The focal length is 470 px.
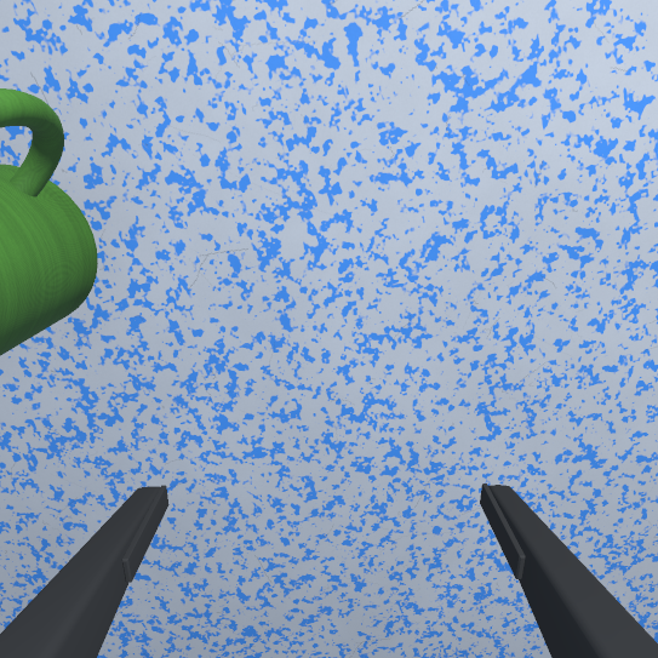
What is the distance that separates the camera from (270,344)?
0.230 meters

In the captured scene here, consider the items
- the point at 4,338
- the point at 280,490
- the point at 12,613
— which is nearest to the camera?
the point at 4,338

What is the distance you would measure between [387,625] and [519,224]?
25.2cm

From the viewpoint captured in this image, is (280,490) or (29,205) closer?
(29,205)

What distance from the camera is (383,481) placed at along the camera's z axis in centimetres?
25.8

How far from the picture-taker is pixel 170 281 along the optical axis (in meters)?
0.218

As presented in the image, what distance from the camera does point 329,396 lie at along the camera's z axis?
0.787ft

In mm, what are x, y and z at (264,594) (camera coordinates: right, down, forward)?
(-39, 160, 281)

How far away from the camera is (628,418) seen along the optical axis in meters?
0.250

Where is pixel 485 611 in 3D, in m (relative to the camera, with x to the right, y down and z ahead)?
(0.098, 0.177, 0.291)

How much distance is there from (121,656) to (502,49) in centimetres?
39.0

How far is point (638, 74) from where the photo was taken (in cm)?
19.6

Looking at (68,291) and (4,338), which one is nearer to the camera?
(4,338)

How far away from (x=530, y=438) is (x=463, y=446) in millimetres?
36

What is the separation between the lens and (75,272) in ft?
0.637

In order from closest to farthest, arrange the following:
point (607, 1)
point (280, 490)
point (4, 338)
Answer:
point (4, 338) < point (607, 1) < point (280, 490)

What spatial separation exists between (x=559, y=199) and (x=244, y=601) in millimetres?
281

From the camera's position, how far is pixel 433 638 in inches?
11.70

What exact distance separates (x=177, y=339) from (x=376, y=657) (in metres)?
0.243

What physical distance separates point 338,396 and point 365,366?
0.021 meters

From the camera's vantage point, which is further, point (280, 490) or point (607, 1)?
point (280, 490)

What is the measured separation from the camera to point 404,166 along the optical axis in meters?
0.205

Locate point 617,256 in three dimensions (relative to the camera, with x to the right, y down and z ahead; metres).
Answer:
(0.137, -0.034, 0.221)
